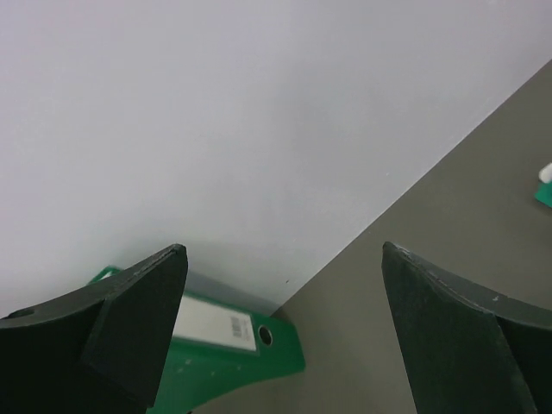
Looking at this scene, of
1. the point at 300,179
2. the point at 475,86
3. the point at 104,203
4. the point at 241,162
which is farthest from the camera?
the point at 475,86

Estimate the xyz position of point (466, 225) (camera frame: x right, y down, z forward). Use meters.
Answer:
(0.250, 0.024, 0.451)

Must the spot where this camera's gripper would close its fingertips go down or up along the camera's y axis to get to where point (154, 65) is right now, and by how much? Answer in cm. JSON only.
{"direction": "up", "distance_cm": 13.9}

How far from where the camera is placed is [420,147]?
1.579ft

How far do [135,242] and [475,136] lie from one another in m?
0.491

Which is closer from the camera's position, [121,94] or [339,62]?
[121,94]

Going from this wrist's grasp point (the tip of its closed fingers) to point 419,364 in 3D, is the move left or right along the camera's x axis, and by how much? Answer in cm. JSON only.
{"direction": "right", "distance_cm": 4.4}

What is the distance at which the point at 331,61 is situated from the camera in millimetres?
348

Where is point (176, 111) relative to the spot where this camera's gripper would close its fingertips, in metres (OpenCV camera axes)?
(-0.098, -0.108, 0.164)

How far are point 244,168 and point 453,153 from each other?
329 mm

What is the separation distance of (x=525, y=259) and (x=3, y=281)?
1.893 feet

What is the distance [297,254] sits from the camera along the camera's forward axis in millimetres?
512

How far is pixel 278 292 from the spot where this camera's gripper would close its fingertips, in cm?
42.2

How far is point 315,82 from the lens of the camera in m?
0.355

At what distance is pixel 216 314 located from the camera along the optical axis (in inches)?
16.12

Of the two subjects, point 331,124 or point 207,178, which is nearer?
point 207,178

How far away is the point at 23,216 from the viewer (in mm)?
312

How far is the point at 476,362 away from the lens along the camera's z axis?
0.245ft

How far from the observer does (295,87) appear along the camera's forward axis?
1.143 feet

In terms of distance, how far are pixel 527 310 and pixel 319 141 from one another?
1.126 ft

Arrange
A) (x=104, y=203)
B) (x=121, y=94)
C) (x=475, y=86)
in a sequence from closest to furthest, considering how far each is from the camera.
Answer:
(x=121, y=94) → (x=104, y=203) → (x=475, y=86)

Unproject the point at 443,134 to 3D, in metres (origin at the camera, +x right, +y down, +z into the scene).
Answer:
(0.236, -0.106, 0.484)

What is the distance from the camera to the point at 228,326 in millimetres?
414

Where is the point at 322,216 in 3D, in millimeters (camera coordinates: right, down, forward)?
(60, 12, 483)

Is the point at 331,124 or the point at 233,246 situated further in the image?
the point at 233,246

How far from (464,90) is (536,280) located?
25.5cm

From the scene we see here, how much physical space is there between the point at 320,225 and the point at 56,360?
439 mm
